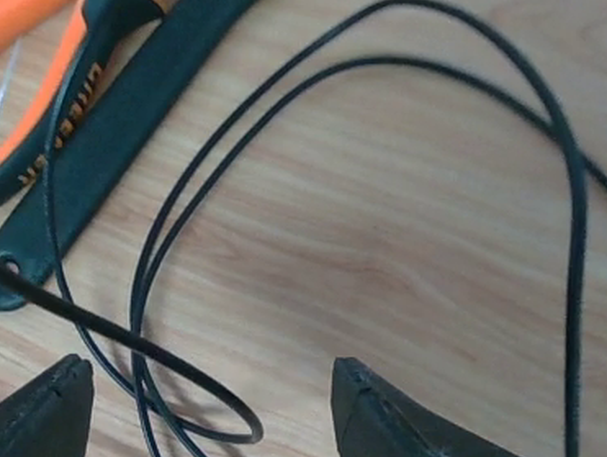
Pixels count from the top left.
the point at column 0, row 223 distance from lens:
20.6 cm
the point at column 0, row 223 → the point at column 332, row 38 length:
12.4 cm
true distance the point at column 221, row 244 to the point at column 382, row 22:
8.1 cm
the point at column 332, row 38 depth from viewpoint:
19.9 cm
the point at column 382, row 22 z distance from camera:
19.7 cm
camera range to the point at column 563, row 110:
18.5 cm
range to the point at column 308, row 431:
18.0 cm
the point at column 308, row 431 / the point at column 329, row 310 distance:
3.5 cm
